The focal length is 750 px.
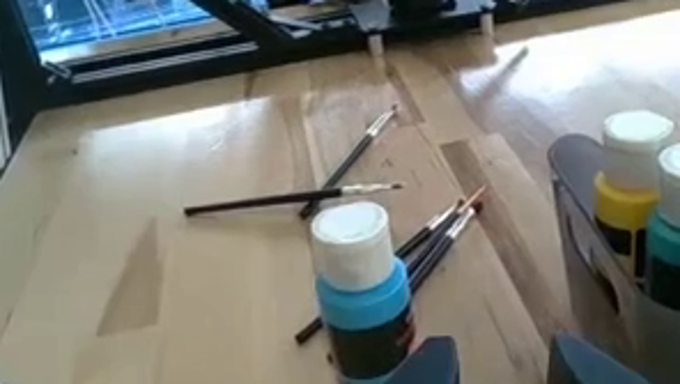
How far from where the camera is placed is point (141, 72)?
0.702 metres

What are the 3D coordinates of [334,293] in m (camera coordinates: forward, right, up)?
(0.265, -0.001, -0.036)

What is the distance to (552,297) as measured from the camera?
14.03 inches

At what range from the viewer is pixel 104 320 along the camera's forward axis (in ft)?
1.348

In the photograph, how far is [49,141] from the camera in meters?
0.641

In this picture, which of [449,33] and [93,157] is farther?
[449,33]

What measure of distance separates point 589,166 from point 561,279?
8.2 centimetres

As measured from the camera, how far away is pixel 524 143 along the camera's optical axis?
19.63 inches

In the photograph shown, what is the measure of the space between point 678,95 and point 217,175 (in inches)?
13.38

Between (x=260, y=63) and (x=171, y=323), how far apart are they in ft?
1.192

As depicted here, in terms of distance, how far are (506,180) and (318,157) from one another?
14.1cm

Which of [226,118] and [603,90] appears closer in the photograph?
[603,90]

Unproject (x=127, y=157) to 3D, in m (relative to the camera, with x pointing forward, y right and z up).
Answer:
(0.588, -0.157, 0.025)

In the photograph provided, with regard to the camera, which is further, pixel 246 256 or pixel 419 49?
pixel 419 49

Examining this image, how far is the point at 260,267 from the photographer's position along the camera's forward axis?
1.400ft

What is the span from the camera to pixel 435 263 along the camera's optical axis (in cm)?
39.5

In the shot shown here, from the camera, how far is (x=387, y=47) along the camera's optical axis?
0.706 m

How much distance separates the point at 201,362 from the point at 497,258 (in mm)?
161

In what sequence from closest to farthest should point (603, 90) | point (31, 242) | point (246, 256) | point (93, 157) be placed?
1. point (246, 256)
2. point (31, 242)
3. point (603, 90)
4. point (93, 157)

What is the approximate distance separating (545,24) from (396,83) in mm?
174

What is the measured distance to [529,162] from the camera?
476mm

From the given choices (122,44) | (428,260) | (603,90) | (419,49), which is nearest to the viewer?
(428,260)

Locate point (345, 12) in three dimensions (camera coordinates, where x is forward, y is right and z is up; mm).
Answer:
(742, 9, 174)
